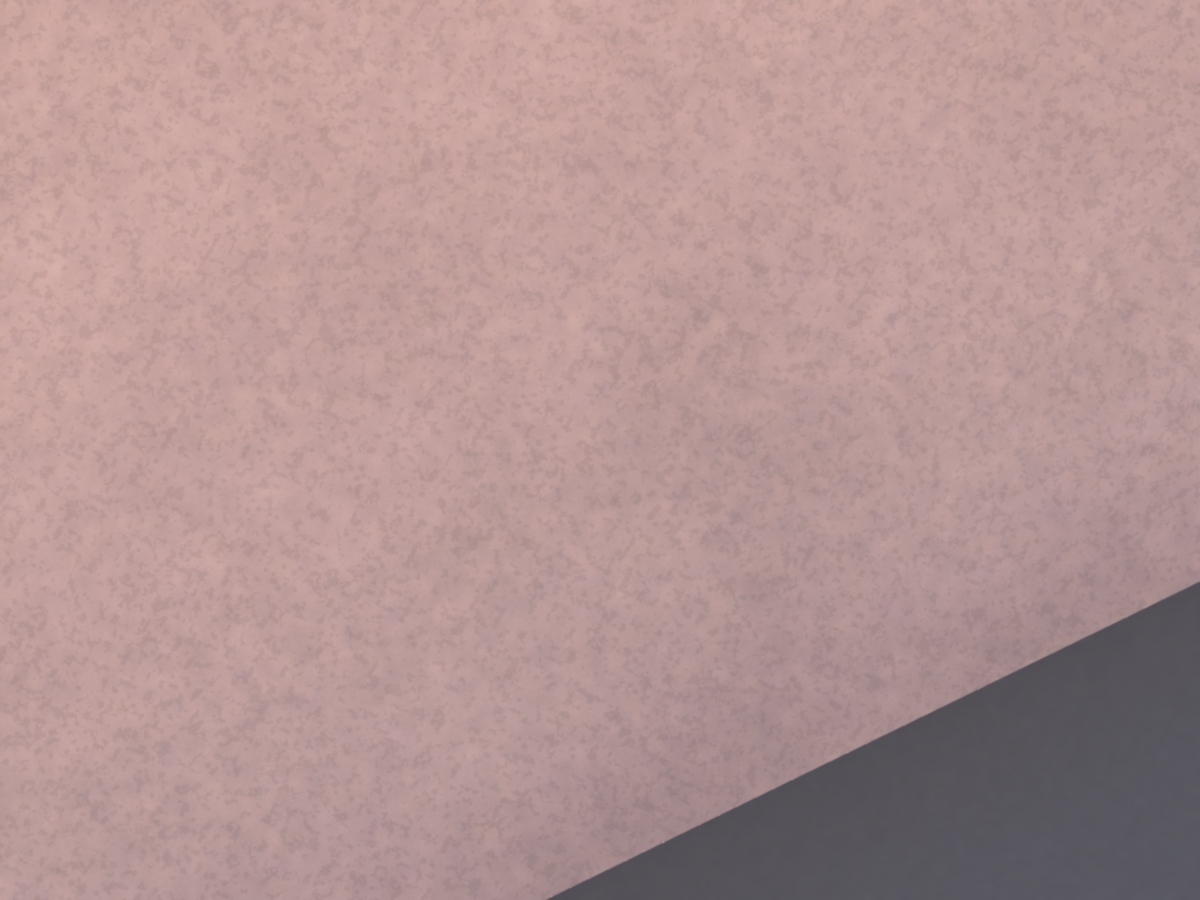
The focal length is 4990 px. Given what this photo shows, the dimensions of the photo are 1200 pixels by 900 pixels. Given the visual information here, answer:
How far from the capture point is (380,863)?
2.939 ft

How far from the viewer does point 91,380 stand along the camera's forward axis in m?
0.860

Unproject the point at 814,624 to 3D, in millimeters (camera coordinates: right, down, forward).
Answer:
(38, 31, 895)

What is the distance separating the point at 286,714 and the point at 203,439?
5.4cm

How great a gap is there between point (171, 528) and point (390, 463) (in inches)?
1.57

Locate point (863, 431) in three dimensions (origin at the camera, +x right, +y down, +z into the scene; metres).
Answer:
(0.047, -0.003, 0.886)

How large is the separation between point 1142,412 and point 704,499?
81mm

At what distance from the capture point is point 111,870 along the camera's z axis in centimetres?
88.8

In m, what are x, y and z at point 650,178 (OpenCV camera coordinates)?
(0.009, -0.047, 0.865)

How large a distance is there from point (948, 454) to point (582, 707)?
80 mm

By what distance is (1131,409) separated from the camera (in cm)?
89.3

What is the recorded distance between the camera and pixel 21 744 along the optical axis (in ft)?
2.881

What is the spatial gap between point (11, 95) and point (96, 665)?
0.340ft

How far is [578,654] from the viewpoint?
890 mm

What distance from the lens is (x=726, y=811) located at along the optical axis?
35.57 inches

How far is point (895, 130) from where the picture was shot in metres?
0.870

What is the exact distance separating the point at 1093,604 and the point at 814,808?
0.210ft

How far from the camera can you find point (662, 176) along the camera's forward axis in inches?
34.08
